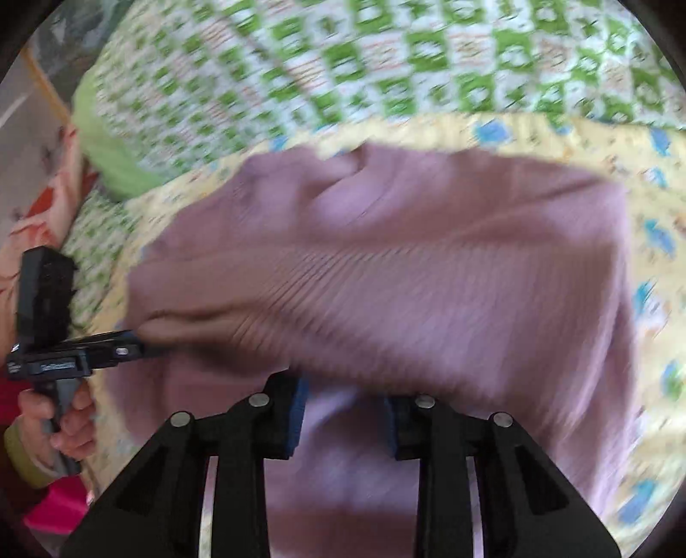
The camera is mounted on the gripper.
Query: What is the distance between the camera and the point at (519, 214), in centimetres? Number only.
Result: 12
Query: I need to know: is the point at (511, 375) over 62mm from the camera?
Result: Yes
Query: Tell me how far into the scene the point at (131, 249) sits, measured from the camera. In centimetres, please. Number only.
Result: 39
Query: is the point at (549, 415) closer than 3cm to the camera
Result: No
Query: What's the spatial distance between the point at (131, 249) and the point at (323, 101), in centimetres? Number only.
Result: 44
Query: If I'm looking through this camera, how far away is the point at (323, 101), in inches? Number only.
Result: 9
